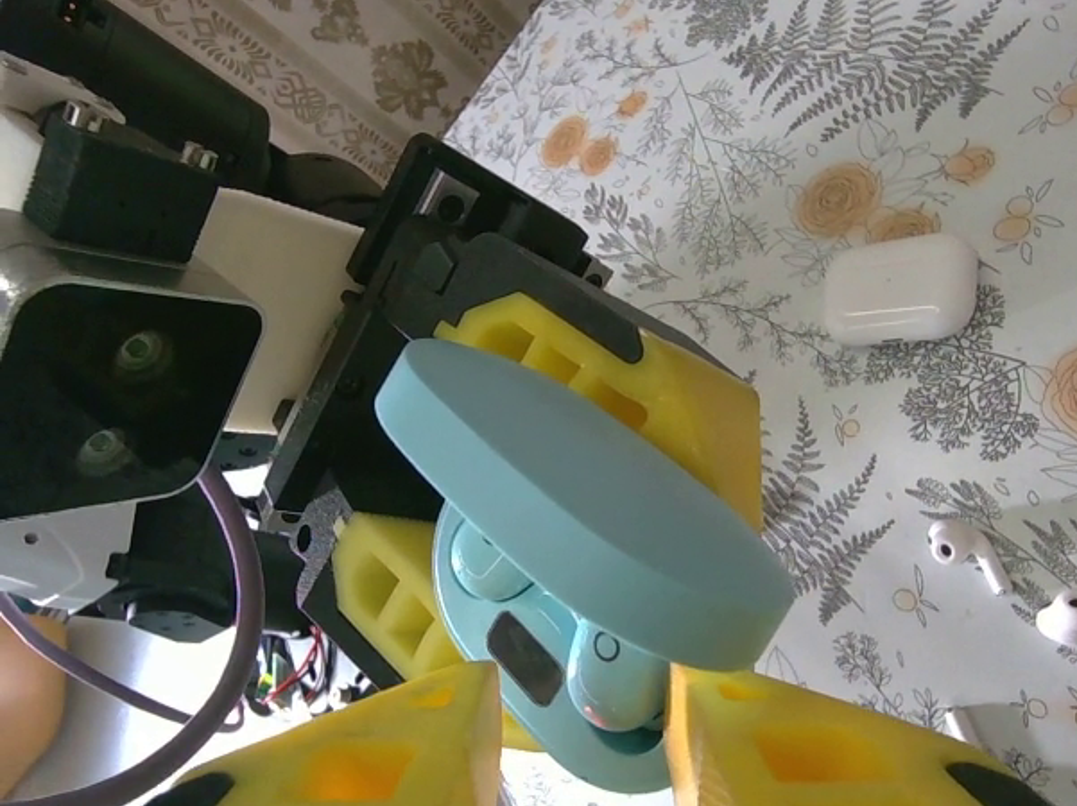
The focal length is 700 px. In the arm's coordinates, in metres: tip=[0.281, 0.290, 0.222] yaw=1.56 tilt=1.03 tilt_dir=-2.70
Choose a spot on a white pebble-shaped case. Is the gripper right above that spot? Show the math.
White pebble-shaped case: at (900, 289)
Where the gripper would land: (610, 694)
Offset right in the image ≈ 0.028 m
Offset up in the image ≈ 0.161 m
Image right, in the arm's axes = (cos(yaw), sin(yaw)) = (cos(1.56), sin(1.56)) = (0.011, 1.000)
Image up, in the arm's axes = (-sin(yaw), cos(yaw)) = (-1.000, 0.011)
Move = offset right · image right + offset up · image up = 0.028 · (0.011, 1.000) + 0.161 · (-1.000, 0.011) = (-0.161, 0.030) m
Goal = tip + move = (0.281, 0.290) + (-0.161, 0.030) = (0.120, 0.320) m
Length of the move = √((-0.161)² + 0.030²) = 0.164 m
Lined up (within 0.02 m)? 0.164 ≥ 0.02, so no
